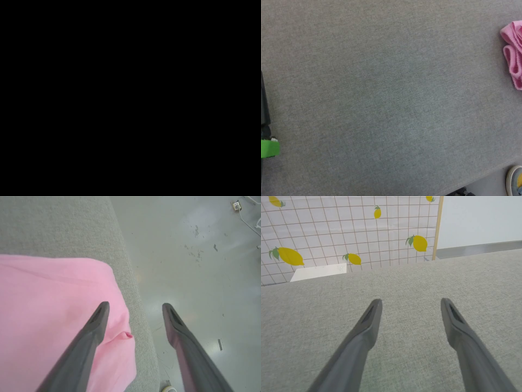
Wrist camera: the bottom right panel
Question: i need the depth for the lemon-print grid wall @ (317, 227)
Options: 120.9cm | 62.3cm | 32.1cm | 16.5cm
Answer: 62.3cm

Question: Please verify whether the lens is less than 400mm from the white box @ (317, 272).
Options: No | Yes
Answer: No

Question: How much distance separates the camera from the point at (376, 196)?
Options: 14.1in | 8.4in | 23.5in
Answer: 23.5in

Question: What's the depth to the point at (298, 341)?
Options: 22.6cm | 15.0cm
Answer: 15.0cm

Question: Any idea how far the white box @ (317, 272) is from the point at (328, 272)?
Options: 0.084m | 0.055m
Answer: 0.055m

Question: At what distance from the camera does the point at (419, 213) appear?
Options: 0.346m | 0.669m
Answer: 0.669m

